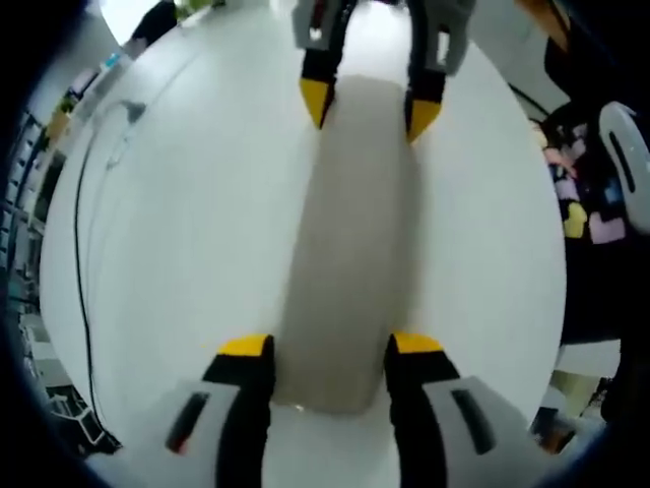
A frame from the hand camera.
How far is the long grey cutlery case at pixel (350, 275) from where the picture was taken?
A. 58 mm
B. 104 mm
C. 18 mm
D. 32 mm
B.
Measure how far the long grey cutlery case at pixel (350, 275) and the spot at pixel (494, 354) are from each other.
A. 128 mm
B. 1308 mm
C. 603 mm
D. 278 mm
A.
does the camera sit more than 80 mm from the spot at pixel (248, 311)
A. No
B. Yes
B.
